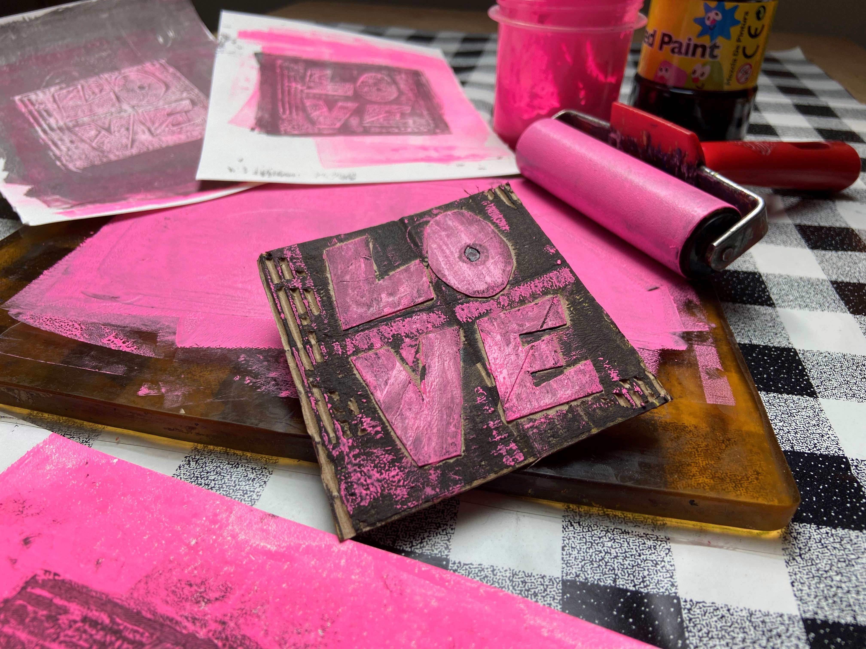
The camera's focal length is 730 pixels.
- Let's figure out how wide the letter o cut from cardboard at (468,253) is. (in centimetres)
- 3.2 centimeters.
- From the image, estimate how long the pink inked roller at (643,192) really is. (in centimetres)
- 10.0 centimeters.
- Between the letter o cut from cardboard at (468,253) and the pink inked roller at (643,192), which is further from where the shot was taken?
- The pink inked roller.
